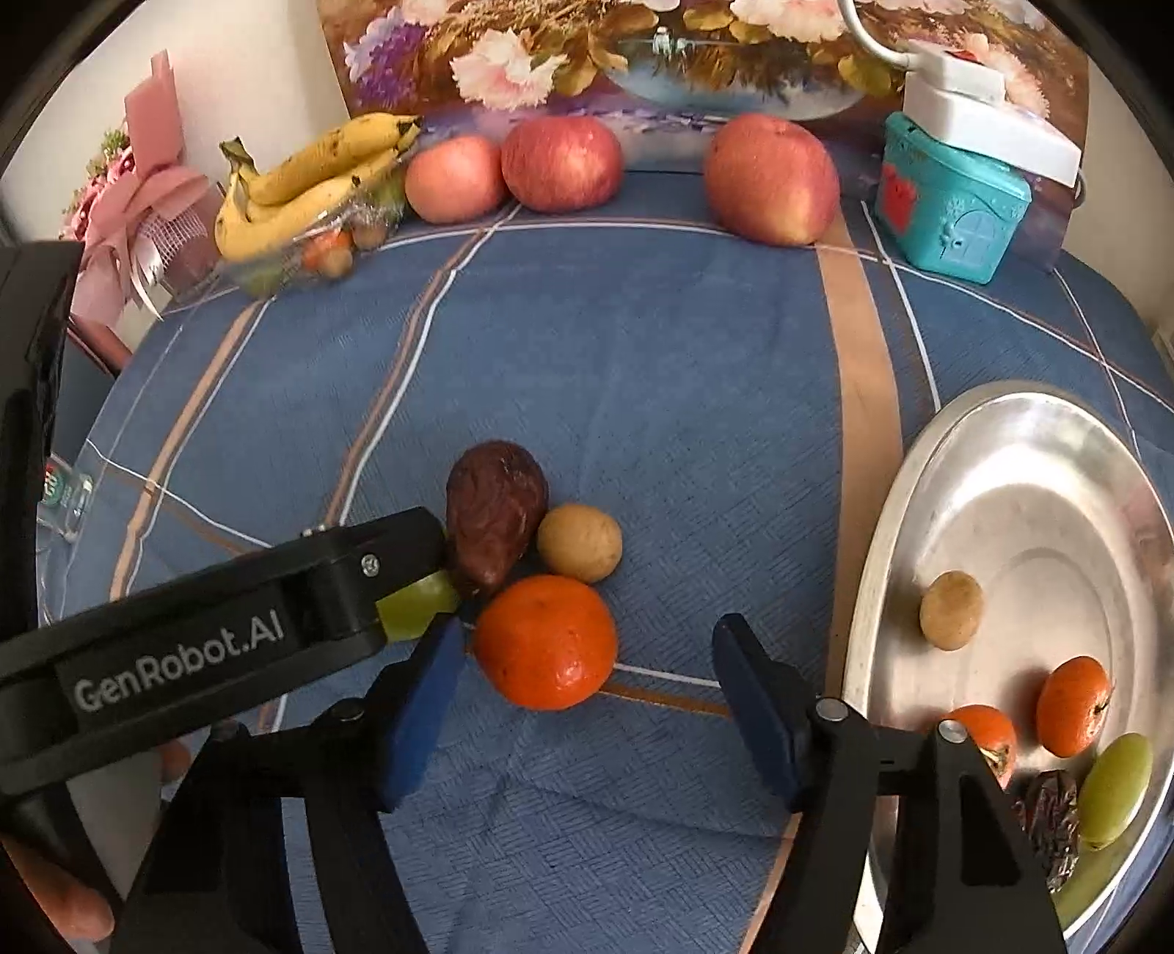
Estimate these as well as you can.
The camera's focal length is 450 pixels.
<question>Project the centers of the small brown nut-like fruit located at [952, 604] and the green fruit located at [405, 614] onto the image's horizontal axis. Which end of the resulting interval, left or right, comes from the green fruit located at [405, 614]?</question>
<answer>Left.</answer>
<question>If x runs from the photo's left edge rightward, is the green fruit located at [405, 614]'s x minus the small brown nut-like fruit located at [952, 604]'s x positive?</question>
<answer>No.</answer>
